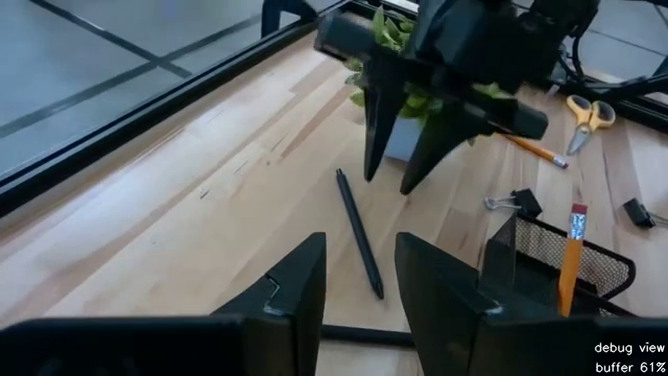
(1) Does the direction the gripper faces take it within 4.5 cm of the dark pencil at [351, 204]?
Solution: no
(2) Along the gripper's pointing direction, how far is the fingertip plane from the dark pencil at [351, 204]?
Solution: 20.7 cm
